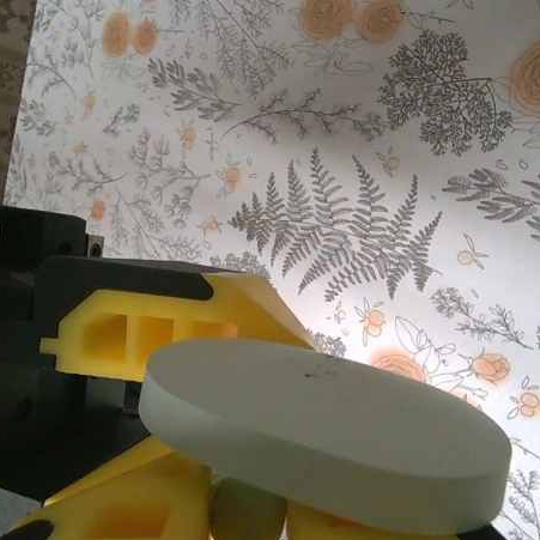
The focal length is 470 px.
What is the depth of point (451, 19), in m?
0.268
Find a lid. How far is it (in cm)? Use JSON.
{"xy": [332, 443], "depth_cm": 5.9}
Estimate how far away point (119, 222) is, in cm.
45.0
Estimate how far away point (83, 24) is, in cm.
45.9
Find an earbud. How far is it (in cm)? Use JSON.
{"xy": [247, 517], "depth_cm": 8.0}
